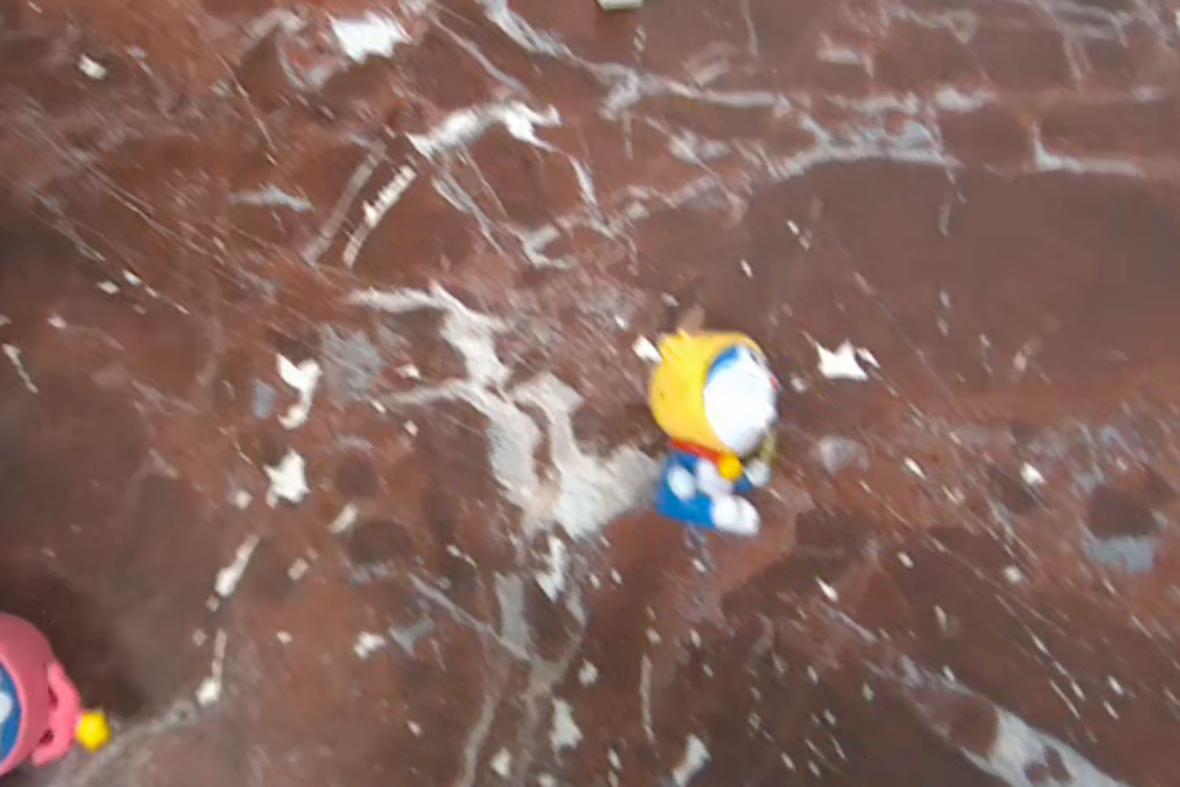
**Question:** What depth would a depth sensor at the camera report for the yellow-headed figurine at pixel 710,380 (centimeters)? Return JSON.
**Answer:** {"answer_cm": 21}

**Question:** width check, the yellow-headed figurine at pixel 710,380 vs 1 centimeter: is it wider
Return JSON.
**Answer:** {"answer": true}

